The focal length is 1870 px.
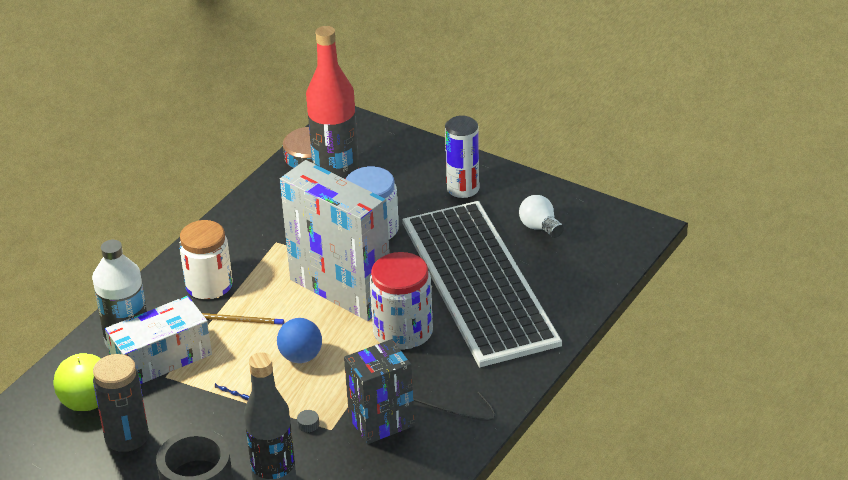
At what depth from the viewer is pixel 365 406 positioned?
8.433 ft

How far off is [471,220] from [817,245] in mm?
1341

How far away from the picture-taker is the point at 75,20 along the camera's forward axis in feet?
15.95

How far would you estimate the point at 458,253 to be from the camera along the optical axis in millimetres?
2908

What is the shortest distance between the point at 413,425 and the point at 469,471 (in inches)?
4.64

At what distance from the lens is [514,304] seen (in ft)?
9.22

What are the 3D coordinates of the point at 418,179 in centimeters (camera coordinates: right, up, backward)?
(-0.9, 10.0, -308.5)

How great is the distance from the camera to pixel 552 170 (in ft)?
14.10

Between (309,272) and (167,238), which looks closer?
(309,272)

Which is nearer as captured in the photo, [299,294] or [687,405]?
[299,294]

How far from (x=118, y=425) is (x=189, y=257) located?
0.33 metres

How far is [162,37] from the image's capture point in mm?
4785

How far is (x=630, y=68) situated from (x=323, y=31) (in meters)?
1.85

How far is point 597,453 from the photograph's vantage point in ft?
11.81

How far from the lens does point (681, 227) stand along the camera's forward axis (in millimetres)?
2966

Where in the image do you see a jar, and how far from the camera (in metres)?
(120, 403), 2.555 metres

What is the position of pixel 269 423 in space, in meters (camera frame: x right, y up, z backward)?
(-0.203, -0.241, -2.454)

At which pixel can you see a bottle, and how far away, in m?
(268,425), 2.455 m

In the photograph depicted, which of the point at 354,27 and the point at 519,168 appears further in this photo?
the point at 354,27
